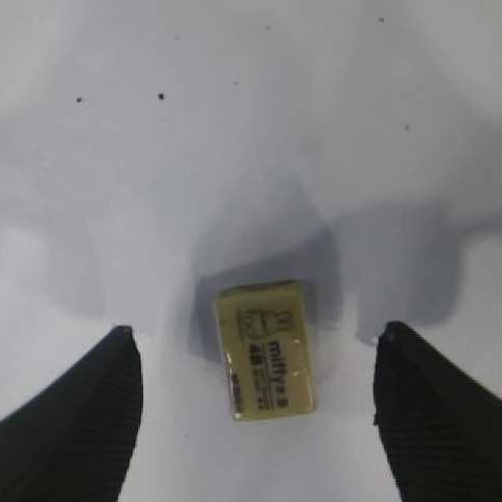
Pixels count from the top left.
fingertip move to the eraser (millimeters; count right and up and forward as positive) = +3, -3, +1
